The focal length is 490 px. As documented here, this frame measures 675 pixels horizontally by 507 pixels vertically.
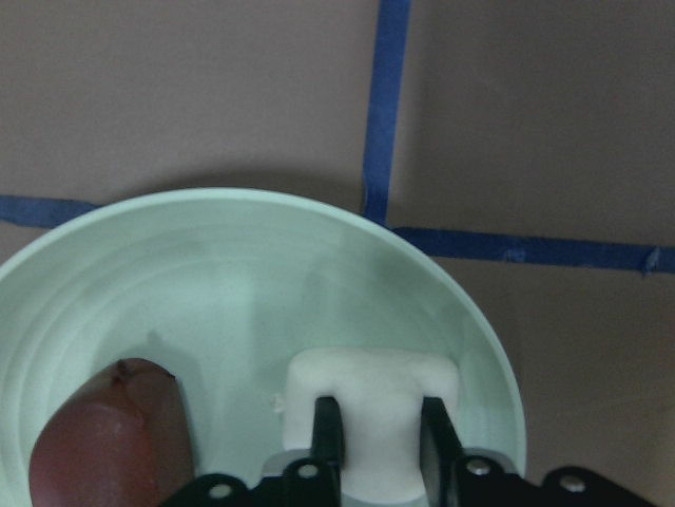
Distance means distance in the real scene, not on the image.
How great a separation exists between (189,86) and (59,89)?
0.040 metres

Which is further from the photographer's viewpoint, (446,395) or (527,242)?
(527,242)

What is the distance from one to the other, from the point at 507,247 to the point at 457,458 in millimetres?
85

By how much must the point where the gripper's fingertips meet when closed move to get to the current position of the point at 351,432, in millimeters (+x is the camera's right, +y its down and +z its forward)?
(-9, -4, -13)

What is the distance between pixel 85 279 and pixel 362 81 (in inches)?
4.31

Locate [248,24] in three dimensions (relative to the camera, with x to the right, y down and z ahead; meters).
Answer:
(-0.029, -0.072, 0.152)

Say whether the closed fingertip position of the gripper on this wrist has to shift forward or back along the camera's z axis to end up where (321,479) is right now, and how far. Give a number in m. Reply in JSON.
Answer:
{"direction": "back", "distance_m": 0.050}

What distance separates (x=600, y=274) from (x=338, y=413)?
11.2 centimetres

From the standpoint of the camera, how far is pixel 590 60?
162 mm

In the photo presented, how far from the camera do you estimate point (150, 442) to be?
0.147m

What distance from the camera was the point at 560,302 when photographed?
0.184 m

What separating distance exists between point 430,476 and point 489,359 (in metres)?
0.045

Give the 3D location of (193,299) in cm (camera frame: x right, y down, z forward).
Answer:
(-5.1, 1.5, 16.9)

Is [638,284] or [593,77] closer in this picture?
[593,77]

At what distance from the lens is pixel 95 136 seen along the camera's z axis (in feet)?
0.517

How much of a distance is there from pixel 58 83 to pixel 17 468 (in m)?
0.135

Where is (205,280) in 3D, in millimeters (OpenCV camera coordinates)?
(-46, 8, 166)

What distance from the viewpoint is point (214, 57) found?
6.06 inches

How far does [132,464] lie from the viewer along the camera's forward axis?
14.3 centimetres

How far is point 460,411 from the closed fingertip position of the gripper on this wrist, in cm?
3.6

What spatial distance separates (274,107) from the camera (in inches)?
6.26

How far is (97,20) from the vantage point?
0.149m

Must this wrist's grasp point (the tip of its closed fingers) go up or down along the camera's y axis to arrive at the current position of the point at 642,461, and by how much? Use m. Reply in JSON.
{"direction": "down", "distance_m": 0.029}

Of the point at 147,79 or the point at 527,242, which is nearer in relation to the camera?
the point at 147,79

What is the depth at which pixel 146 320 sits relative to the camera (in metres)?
0.169
